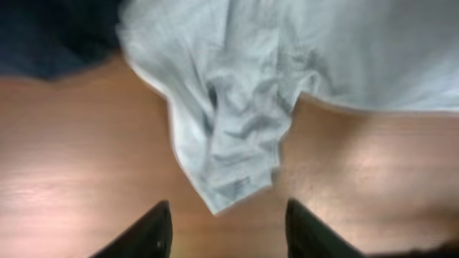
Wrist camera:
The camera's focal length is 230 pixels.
Report the horizontal and vertical correction that brings the gripper in line with the cloth @ 230,54. Answer in a sentence. Answer: Shift it 1 mm to the right and 39 mm up.
I need the approach-axis distance from the fingertips to the cloth @ 230,54. Tell me briefly. Answer: Close to 157 mm.
